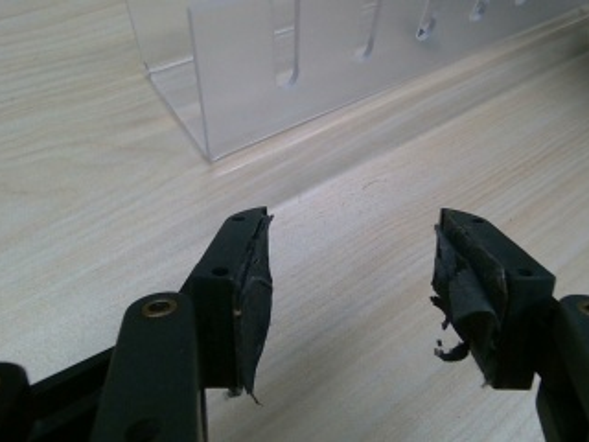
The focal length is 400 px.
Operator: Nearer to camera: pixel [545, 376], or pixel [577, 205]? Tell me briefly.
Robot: Should be pixel [545, 376].
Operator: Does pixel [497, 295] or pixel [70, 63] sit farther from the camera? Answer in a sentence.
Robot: Pixel [70, 63] is further away.
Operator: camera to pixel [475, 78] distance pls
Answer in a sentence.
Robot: The camera is 22.2 cm from pixel [475, 78].
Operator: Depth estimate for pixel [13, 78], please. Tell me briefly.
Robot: Roughly 19.1 cm.
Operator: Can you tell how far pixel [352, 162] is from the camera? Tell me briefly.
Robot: Looks like 18.0 cm.
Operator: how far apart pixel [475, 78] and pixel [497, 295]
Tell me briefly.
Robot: Just about 18.8 cm.
